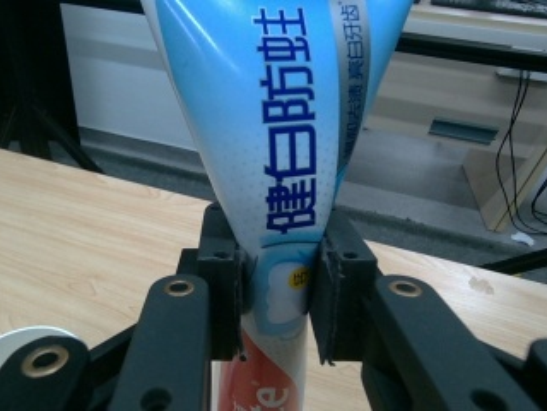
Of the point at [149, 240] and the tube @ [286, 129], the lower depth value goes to the tube @ [286, 129].
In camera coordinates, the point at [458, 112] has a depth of 132.6 centimetres.
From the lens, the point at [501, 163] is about 139.2 centimetres away.
